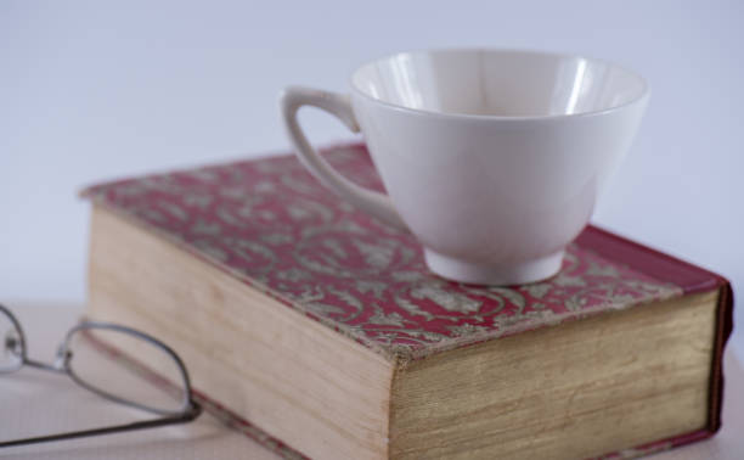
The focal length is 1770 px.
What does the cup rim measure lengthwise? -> About 92 mm.
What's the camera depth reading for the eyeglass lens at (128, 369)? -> About 617 mm.
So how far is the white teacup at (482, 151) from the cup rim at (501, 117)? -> approx 12 mm
